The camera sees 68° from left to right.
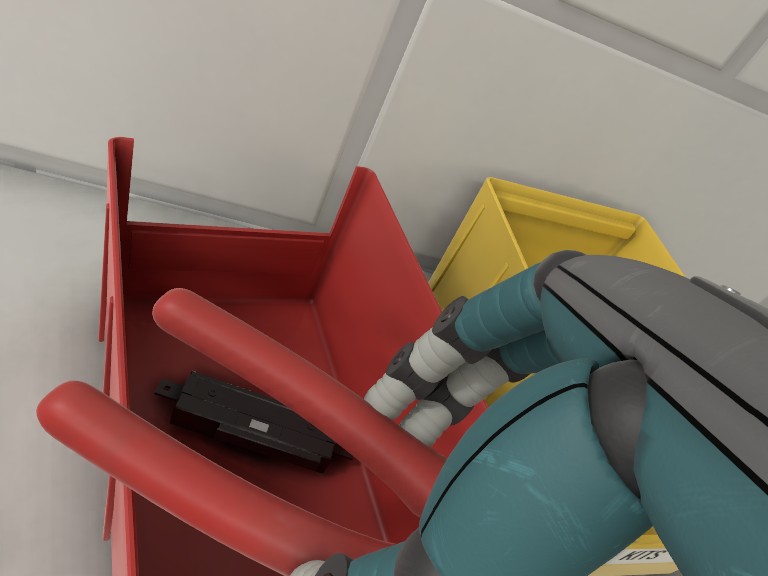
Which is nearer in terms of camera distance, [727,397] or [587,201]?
[727,397]

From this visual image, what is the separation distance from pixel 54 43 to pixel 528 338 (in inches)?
14.37

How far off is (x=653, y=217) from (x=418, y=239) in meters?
0.201

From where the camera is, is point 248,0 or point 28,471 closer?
point 28,471

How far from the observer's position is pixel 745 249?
51.7 cm

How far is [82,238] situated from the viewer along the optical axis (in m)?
0.394

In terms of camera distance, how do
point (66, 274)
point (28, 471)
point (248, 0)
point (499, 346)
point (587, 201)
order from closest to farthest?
point (499, 346), point (28, 471), point (248, 0), point (66, 274), point (587, 201)

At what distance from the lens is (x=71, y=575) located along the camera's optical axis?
0.856 feet

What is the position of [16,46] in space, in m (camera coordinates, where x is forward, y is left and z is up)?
(0.359, 0.232, 0.152)

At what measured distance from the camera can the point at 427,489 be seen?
0.152 m

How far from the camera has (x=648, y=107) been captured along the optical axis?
411 millimetres

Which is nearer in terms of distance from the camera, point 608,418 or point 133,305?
point 608,418

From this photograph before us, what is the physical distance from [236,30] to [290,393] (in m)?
0.285

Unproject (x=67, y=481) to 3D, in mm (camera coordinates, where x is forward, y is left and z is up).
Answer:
(287, 159, -97)

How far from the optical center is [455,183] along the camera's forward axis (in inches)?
17.72

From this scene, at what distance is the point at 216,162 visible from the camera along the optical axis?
426mm

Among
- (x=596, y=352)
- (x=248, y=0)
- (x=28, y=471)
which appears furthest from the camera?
(x=248, y=0)

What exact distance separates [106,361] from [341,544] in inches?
6.95

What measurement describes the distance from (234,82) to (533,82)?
20.4 centimetres

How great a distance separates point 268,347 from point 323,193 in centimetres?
30.4

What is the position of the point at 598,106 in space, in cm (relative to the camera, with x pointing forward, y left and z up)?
(40.9, -15.4, 13.0)

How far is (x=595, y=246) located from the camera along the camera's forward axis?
1.551 feet

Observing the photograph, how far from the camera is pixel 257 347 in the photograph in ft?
0.525
